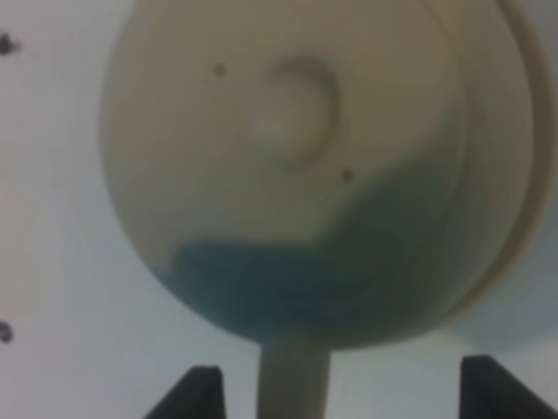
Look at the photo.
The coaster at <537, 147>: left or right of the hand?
Right.
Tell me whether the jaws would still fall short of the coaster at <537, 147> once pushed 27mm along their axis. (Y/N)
Y.
